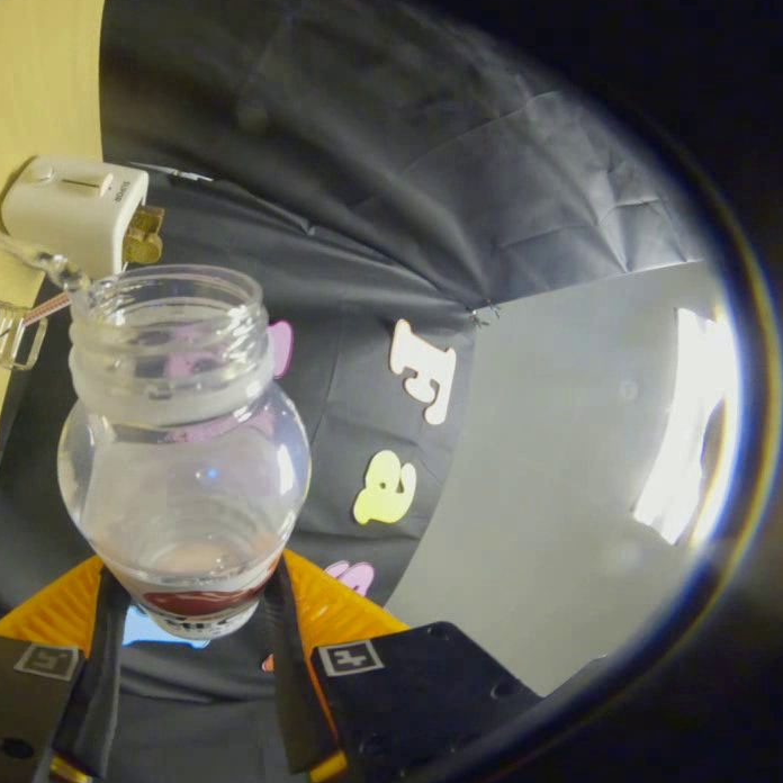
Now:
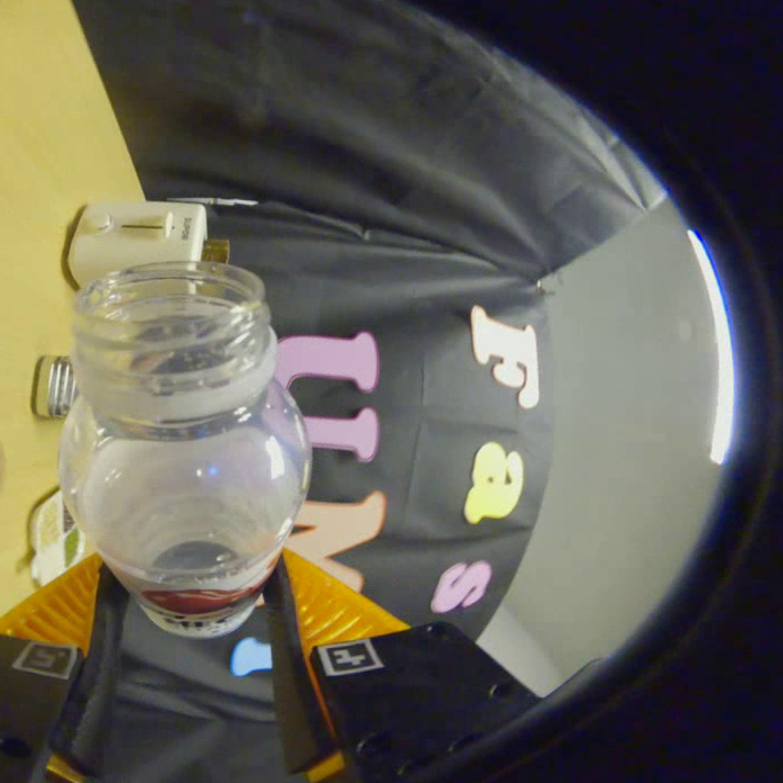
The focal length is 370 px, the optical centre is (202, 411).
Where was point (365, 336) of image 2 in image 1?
[283, 326]
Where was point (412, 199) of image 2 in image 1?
[368, 206]
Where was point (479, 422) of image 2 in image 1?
[380, 428]
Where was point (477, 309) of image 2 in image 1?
[403, 323]
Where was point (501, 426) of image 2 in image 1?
[401, 436]
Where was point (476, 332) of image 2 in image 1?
[396, 343]
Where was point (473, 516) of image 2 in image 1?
[361, 517]
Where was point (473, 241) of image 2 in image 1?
[418, 258]
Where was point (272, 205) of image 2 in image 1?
[226, 185]
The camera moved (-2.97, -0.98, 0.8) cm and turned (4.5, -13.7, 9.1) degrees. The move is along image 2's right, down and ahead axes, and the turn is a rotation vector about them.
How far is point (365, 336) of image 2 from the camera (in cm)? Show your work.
Match in image 1: (283, 326)
Lens distortion: too large to triangulate
Depth by eye ≈ 83.3 cm
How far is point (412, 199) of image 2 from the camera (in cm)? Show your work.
Match in image 1: (368, 206)
Lens distortion: too large to triangulate
Depth by eye ≈ 69.8 cm
